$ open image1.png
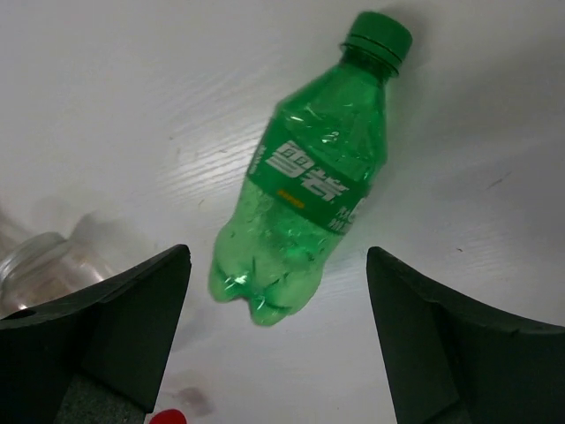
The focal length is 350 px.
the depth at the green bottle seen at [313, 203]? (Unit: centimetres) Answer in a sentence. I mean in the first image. The green bottle seen at [313, 203] is at a depth of 15.6 centimeters.
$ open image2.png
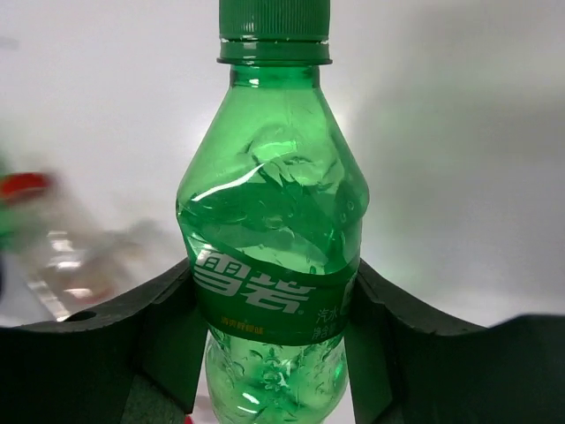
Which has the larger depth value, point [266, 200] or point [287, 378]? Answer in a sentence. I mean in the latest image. Measured from the camera, the farther of point [266, 200] and point [287, 378] is point [287, 378].
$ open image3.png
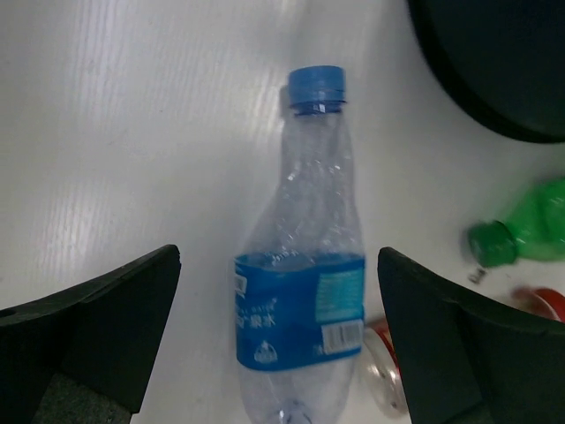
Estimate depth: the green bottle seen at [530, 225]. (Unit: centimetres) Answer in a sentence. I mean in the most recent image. The green bottle seen at [530, 225] sits 23.0 centimeters from the camera.
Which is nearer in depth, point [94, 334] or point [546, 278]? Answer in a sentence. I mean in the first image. Point [94, 334] and point [546, 278] differ in depth, and the closer of them is point [94, 334].
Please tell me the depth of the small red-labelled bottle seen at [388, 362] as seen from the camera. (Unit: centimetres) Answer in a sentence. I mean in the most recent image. The camera is separated from the small red-labelled bottle seen at [388, 362] by 20.9 centimeters.
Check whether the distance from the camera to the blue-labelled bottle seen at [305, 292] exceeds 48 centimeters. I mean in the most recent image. no
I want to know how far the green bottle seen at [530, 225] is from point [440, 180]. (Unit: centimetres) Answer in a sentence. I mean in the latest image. The green bottle seen at [530, 225] and point [440, 180] sit about 6.5 centimeters from each other.
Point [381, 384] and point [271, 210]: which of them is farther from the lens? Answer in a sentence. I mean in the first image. Of point [381, 384] and point [271, 210], the one sitting further away is point [381, 384].
